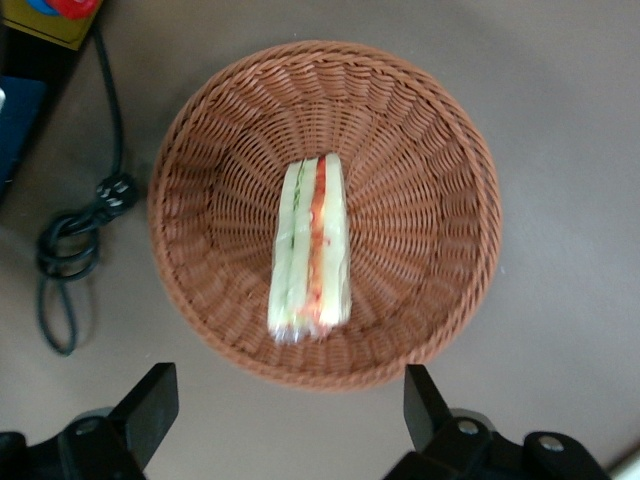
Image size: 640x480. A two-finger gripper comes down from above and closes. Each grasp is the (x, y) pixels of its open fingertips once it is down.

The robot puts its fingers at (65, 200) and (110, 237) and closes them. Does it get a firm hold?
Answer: Yes

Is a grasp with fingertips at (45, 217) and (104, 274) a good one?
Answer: Yes

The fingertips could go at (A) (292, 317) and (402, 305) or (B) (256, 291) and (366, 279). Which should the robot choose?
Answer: B

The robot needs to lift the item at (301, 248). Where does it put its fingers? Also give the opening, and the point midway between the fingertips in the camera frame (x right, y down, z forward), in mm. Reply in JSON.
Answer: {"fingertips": [[249, 285], [372, 284]], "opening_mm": 90, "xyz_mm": [-10, 29, 282]}

